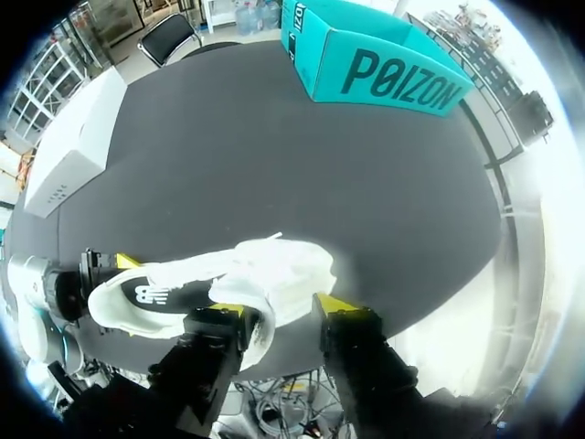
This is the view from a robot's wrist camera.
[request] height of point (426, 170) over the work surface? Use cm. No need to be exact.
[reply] 0 cm.
